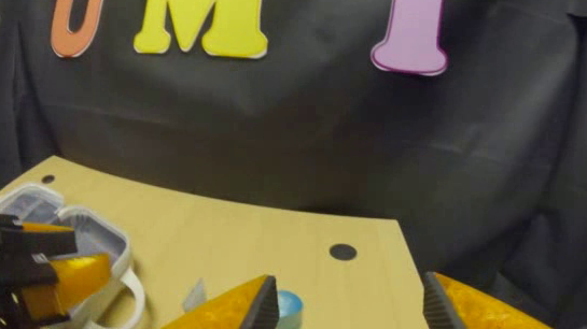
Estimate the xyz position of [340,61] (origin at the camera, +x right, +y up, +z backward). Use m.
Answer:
(0.098, 0.252, -0.730)

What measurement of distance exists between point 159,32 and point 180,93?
17.7 centimetres

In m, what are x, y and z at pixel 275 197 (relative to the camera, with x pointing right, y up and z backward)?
(-0.046, -0.090, -0.870)

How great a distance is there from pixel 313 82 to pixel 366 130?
0.563ft

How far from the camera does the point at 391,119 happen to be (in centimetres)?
76.9

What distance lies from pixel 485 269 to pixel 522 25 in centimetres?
78.6

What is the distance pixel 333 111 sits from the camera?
30.50 inches

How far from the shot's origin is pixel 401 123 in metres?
0.77

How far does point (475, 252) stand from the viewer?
88.4cm

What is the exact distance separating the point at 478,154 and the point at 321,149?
384mm

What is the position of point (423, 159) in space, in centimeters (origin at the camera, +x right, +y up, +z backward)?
(30.7, 1.4, -79.7)

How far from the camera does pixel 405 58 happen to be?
0.71m

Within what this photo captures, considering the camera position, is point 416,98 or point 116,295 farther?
point 416,98

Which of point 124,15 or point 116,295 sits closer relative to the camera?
point 116,295

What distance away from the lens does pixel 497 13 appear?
0.65 metres

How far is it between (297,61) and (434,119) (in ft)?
1.13

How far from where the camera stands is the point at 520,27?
658 millimetres

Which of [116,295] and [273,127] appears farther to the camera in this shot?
[273,127]

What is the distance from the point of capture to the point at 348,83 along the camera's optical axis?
747 mm

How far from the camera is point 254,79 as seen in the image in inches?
30.31

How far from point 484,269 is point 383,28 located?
0.81 m
